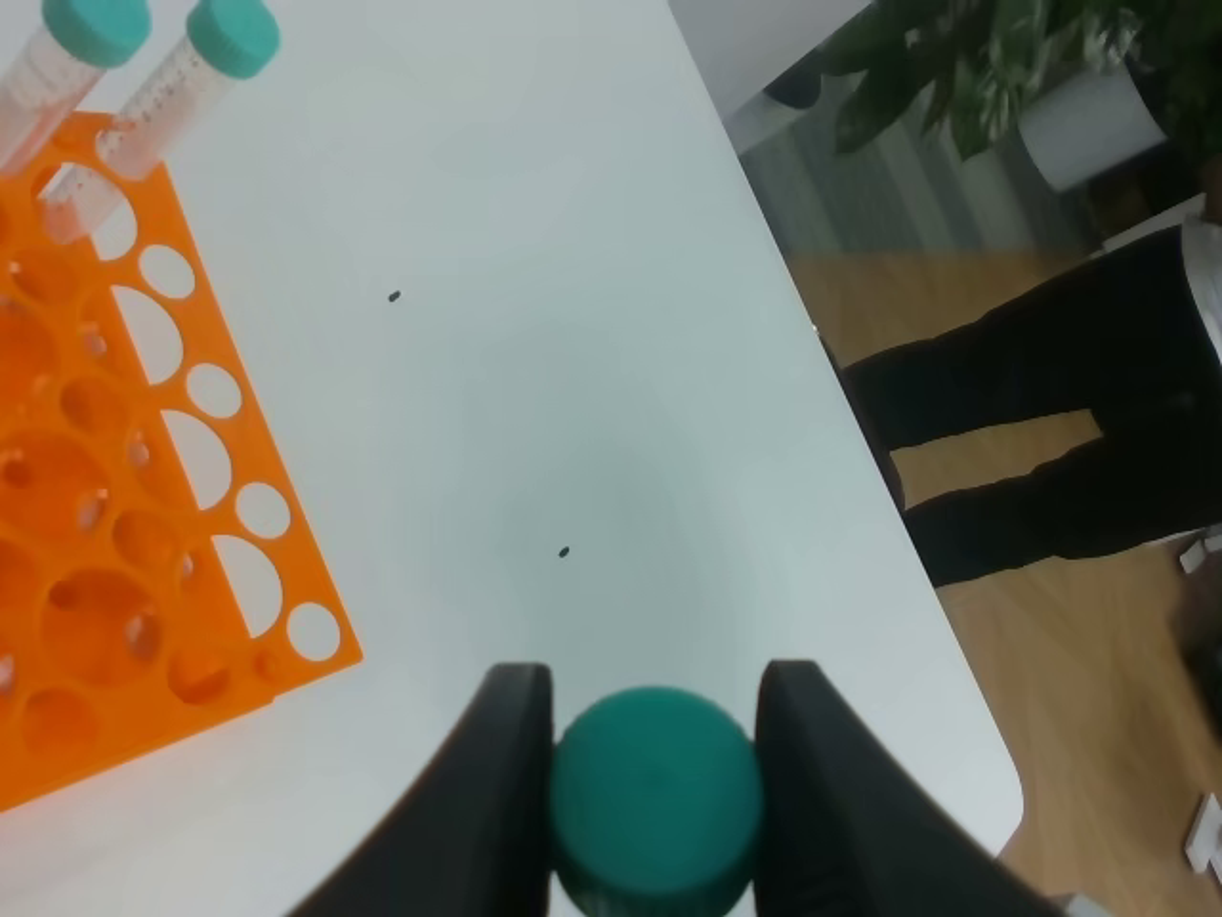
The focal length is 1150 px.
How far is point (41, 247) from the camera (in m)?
0.297
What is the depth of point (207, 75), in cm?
28.8
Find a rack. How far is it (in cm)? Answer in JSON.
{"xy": [134, 461], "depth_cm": 30.8}
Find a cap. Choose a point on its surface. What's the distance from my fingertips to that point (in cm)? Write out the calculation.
Where the fingertips would meet: pixel (654, 747), depth ≈ 12.4 cm
Cap: pixel (653, 812), depth ≈ 10.6 cm
Forward = object depth - fingertip depth = 10.6 - 12.4 = -1.8 cm
Right of the fingertips ≈ -0.1 cm
Down from the fingertips ≈ 0.1 cm
Total distance = √(forward² + right² + down²) = √((-1.8)² + (-0.1)² + 0.1²) = 1.8 cm
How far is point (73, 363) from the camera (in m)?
0.296
